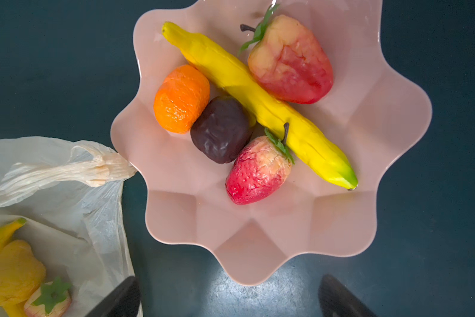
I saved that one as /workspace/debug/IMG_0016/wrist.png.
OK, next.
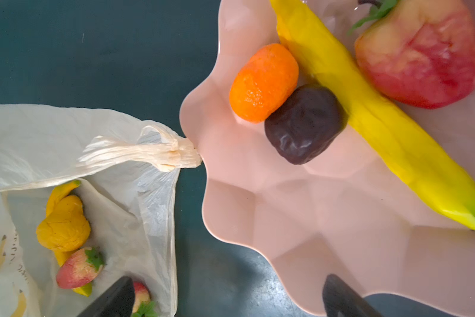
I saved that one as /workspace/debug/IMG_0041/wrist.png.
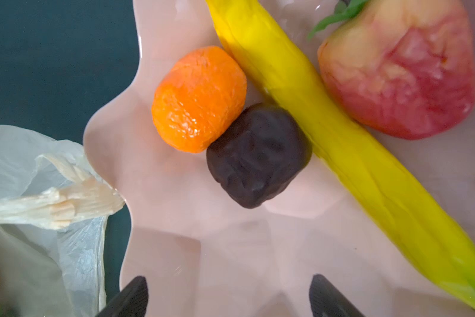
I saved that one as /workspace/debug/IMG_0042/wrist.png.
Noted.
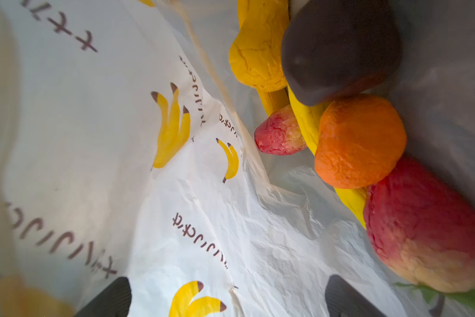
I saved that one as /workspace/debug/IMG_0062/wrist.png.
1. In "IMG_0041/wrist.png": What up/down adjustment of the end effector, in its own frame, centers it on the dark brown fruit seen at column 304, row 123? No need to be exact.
Up: 49 millimeters
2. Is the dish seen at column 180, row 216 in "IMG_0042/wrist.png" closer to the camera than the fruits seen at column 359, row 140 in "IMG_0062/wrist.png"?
No
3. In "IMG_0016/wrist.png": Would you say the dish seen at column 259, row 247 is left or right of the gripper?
Right
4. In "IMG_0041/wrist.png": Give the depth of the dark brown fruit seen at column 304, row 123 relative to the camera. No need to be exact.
154 millimeters
